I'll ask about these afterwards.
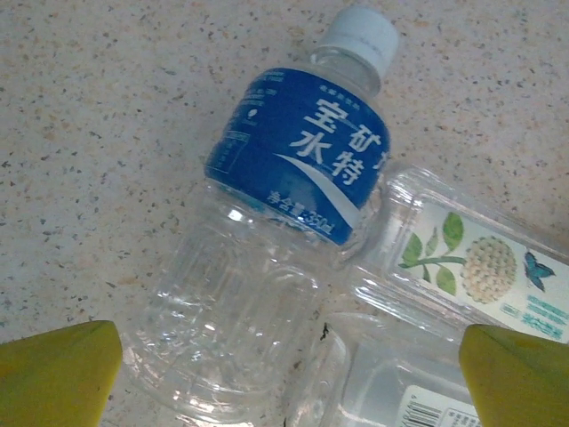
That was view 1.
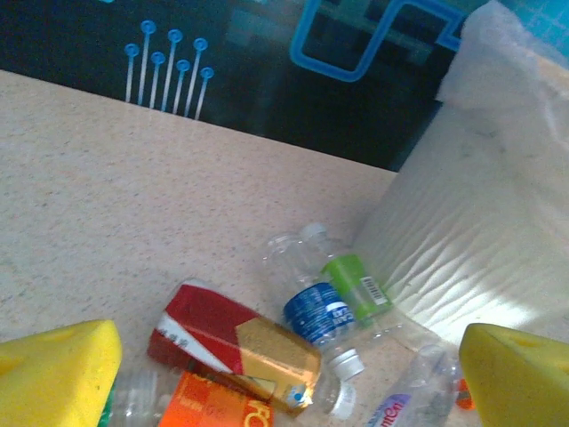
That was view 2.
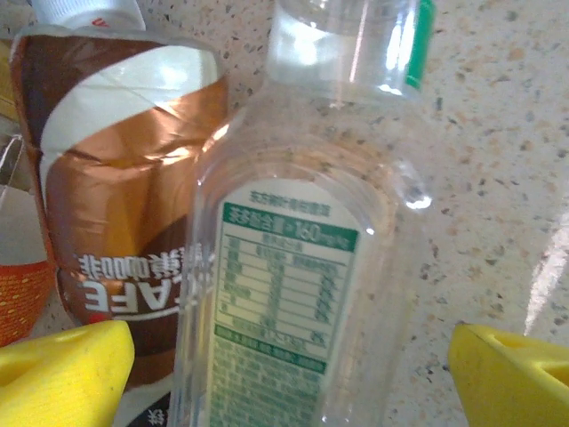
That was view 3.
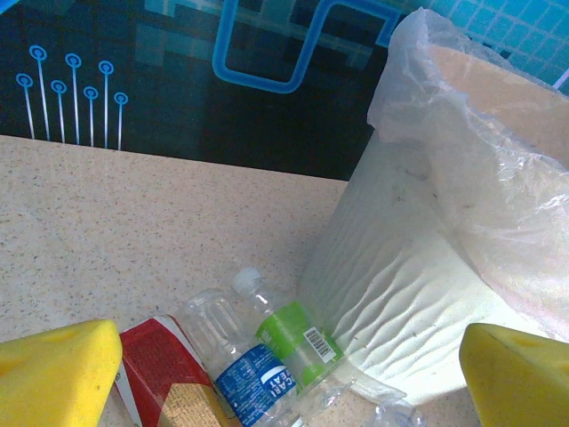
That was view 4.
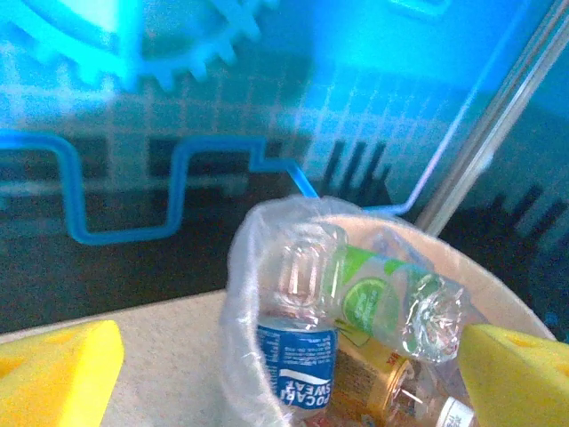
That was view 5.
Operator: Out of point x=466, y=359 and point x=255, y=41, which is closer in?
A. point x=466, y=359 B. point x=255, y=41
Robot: A.
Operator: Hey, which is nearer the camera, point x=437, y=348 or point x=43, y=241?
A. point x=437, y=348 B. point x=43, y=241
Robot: A.
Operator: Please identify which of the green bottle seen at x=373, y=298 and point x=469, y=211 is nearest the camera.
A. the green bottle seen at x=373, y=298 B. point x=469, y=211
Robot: A.
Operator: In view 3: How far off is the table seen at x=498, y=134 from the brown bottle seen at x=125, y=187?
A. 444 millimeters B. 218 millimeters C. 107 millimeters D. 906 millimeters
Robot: C.
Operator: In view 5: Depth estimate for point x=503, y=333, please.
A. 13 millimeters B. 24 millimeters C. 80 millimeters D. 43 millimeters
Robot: C.
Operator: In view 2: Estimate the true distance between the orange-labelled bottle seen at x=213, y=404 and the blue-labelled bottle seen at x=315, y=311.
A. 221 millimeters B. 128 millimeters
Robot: B.
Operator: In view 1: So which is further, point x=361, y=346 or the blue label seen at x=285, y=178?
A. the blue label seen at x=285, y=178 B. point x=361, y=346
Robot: B.
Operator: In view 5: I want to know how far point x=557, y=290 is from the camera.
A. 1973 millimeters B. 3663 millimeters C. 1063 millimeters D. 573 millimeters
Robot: D.
